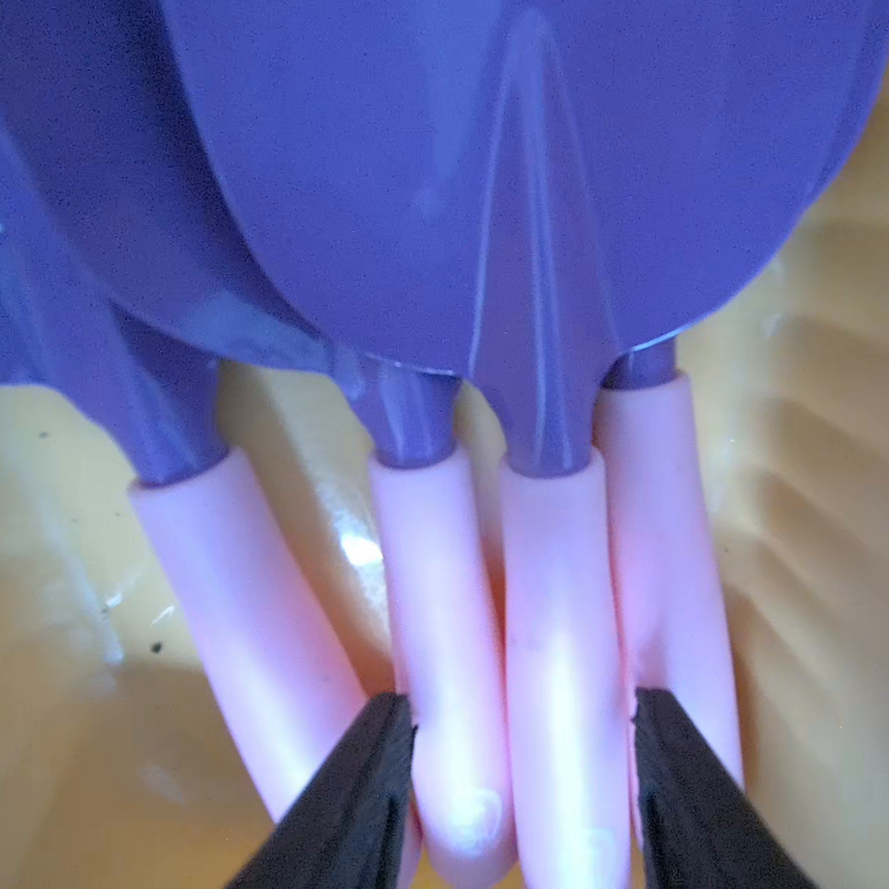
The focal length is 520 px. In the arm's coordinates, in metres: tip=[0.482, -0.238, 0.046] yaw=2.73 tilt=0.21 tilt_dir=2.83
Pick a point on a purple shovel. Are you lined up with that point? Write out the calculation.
Purple shovel: at (516, 161)
Going straight down, the gripper lands at: (521, 718)
Error right in the picture ≈ 0.000 m
Error up in the picture ≈ 0.086 m
Picture right, in the arm's axes = (cos(yaw), sin(yaw)) = (cos(2.73), sin(2.73)) = (-0.916, 0.400)
Picture up, in the arm's axes = (-sin(yaw), cos(yaw)) = (-0.400, -0.916)
Move = error right × picture right + error up × picture up = 0.000 × (-0.916, 0.400) + 0.086 × (-0.400, -0.916) = (-0.034, -0.079) m
Goal = tip + move = (0.482, -0.238) + (-0.034, -0.079) = (0.448, -0.317) m
Length of the move = √((-0.034)² + (-0.079)²) = 0.086 m
Lined up (within 0.02 m)? 0.086 ≥ 0.02, so no
